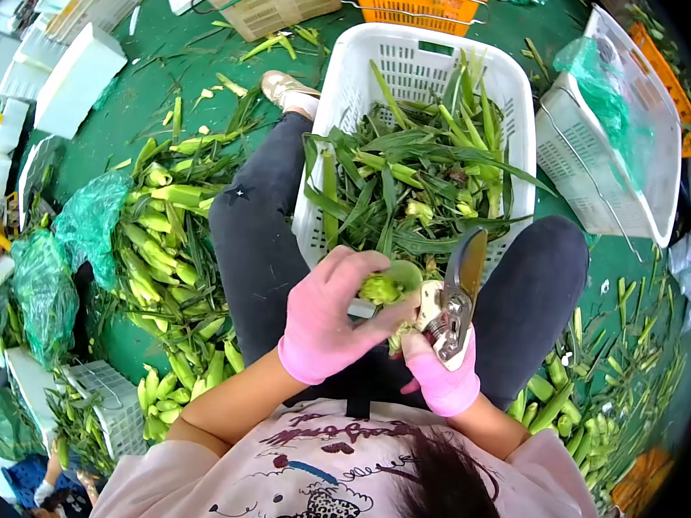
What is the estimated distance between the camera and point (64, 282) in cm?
67.2

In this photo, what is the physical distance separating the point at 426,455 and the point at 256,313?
316 millimetres

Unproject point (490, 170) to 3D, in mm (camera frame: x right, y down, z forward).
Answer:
(299, -173, 487)

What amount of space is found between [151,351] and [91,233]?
520 mm

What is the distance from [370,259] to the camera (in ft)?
0.742

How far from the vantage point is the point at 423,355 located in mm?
211

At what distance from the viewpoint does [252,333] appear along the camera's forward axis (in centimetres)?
41.2

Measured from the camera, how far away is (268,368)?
28.1 cm

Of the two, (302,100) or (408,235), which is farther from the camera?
(302,100)

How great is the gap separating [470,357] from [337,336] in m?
0.122

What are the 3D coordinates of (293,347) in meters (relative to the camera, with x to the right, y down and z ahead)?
(-0.048, 0.084, 0.249)

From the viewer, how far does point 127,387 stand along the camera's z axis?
2.646 ft

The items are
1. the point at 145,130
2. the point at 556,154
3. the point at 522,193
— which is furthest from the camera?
the point at 145,130

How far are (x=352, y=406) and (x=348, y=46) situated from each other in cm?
65.2

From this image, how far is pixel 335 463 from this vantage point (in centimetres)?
17.9

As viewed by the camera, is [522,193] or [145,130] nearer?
[522,193]

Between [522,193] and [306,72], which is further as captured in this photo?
[306,72]

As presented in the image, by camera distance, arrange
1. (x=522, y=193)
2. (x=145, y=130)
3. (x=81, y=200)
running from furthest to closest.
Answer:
(x=145, y=130) > (x=81, y=200) > (x=522, y=193)

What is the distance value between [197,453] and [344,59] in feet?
2.307

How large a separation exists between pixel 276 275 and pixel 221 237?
0.107 metres

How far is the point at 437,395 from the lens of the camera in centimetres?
21.0

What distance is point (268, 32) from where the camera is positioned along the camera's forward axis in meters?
0.720

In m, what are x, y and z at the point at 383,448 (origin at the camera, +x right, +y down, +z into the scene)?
(0.038, 0.162, 0.196)
